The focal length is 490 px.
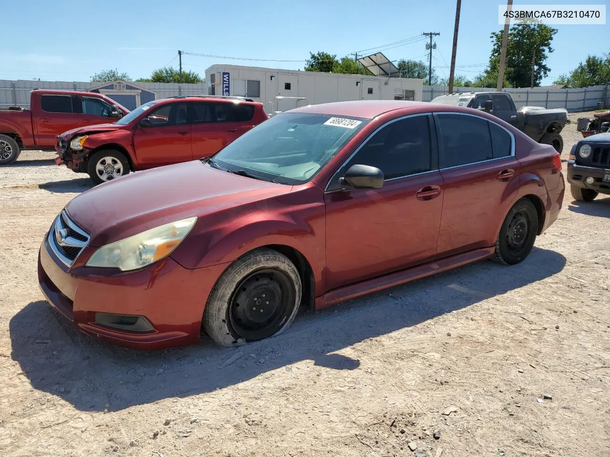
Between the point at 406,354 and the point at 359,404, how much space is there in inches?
27.4

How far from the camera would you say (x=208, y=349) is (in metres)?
3.28

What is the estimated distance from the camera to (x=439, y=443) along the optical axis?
97.0 inches

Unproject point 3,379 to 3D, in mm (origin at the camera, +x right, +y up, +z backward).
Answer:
(-1777, -891, -2871)

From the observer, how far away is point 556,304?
13.8 feet

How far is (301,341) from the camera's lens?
11.2 feet

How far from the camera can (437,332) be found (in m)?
3.65

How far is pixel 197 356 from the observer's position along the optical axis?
3203 millimetres

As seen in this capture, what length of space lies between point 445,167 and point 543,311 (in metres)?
1.45

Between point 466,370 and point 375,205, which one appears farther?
point 375,205

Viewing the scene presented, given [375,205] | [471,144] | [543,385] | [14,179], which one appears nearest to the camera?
[543,385]

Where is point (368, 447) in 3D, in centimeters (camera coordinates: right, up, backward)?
(32, -109, -242)

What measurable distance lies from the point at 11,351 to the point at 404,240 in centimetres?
294

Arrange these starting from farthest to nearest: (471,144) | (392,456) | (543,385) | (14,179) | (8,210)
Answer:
(14,179) > (8,210) > (471,144) > (543,385) > (392,456)

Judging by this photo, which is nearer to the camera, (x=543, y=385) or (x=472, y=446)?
(x=472, y=446)

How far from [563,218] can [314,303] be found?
17.7 ft

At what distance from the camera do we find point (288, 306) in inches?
136

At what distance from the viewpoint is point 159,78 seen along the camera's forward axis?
72062 millimetres

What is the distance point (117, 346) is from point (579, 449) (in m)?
2.76

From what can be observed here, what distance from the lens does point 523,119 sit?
545 inches

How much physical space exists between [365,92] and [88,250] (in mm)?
24121

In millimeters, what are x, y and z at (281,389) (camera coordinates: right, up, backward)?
(-139, -950, -2871)

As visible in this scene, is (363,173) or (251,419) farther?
(363,173)
